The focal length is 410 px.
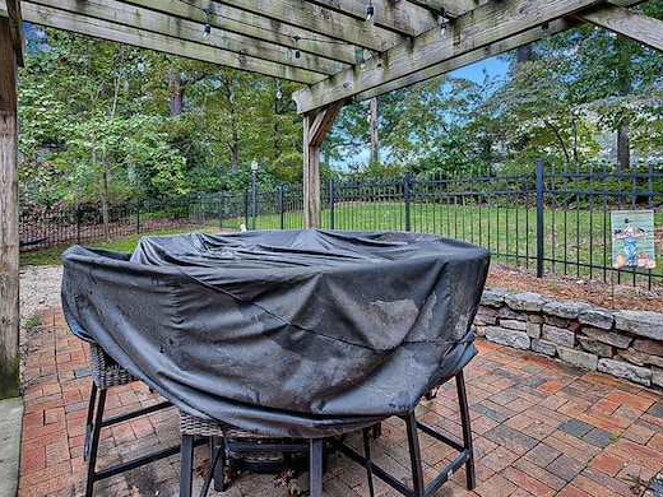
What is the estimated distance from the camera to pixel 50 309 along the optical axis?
4.84m

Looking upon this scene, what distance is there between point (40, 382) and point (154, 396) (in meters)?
0.94

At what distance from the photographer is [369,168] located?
51.0ft

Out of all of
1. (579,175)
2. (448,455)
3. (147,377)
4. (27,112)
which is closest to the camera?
(147,377)

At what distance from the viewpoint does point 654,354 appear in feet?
9.32

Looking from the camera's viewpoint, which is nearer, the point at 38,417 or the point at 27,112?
the point at 38,417

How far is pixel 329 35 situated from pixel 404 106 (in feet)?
40.9

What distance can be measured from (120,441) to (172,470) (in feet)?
1.46

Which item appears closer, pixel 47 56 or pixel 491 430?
pixel 491 430

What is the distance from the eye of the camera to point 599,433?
236cm

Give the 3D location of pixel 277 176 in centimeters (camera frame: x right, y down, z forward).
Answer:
(-205, -271, 1534)

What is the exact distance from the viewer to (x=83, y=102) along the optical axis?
34.7 ft

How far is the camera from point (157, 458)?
180cm

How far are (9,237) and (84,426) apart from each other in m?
1.29

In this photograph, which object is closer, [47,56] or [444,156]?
[47,56]

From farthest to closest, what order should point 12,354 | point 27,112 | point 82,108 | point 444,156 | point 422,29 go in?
point 444,156 → point 82,108 → point 27,112 → point 422,29 → point 12,354

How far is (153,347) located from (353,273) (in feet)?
2.18

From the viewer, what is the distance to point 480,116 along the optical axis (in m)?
12.0

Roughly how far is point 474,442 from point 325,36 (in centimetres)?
280

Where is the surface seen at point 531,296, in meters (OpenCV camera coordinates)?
(1.65, 0.40, 3.58)

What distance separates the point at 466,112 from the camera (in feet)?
43.7

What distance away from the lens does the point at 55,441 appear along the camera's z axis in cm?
216

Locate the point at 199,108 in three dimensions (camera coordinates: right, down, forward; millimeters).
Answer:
(-4370, -4616, 13275)
